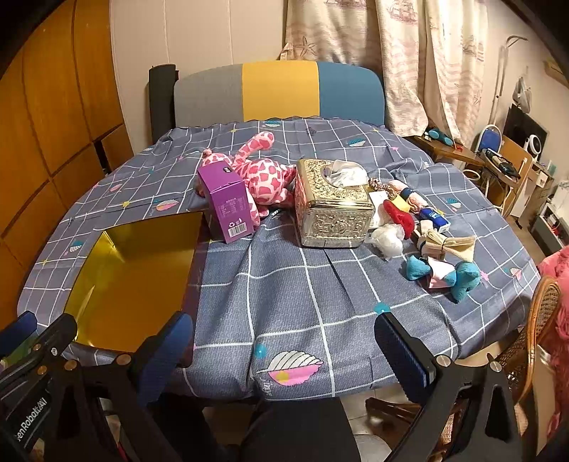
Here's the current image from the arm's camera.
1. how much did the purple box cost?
can't tell from the photo
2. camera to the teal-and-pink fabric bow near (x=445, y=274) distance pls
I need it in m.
0.298
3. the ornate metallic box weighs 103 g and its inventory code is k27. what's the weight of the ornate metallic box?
the ornate metallic box weighs 103 g.
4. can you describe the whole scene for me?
it's a bedroom with a big bed covered in a grey-blue checked sheet, with a grey, yellow and blue headboard behind it. on the bed are a yellow open bin, a purple box, a pink spotted plush, an ornate metallic box and a pile of small mixed items. black robot arms reach in from the bottom, and there are curtains and a cluttered desk further back.
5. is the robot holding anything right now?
nothing that i can see
